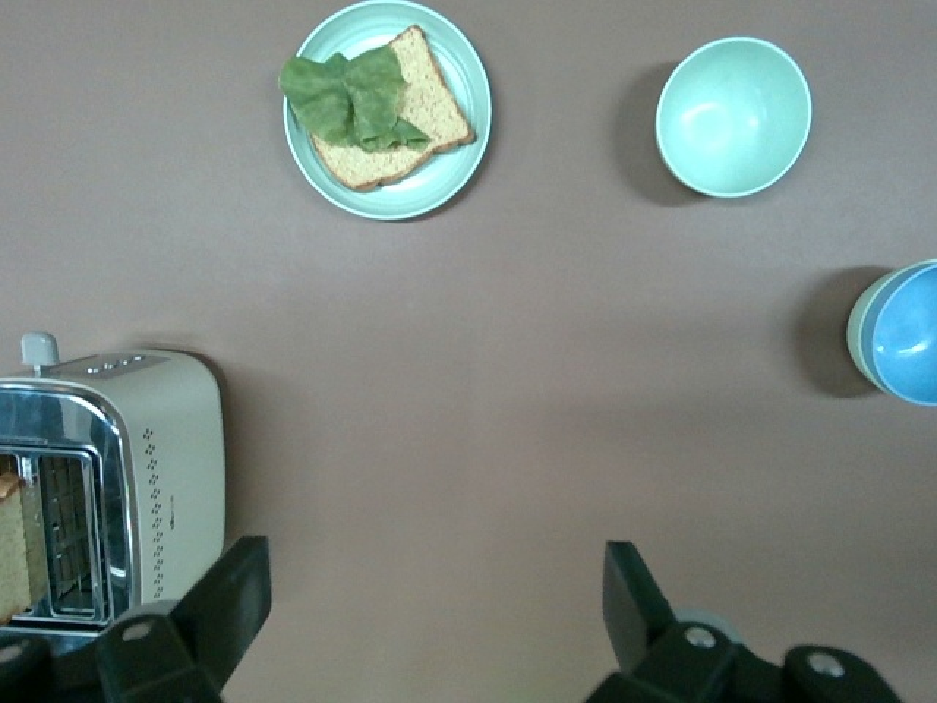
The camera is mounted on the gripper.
The mint-green bowl at pixel (734,109) less wide than 0.08 metres?
a. Yes
b. No
Answer: b.
Compute the norm of the vector from the blue bowl at pixel (893,321) to the mint-green bowl at pixel (734,109).
a. 0.260 metres
b. 0.126 metres
c. 1.099 metres
d. 0.535 metres
Answer: a.
